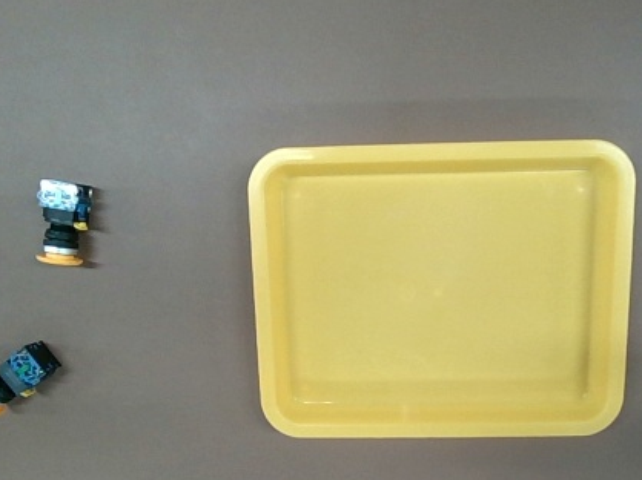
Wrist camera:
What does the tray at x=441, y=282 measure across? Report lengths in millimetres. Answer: 331
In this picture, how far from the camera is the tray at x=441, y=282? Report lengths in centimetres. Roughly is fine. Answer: 55
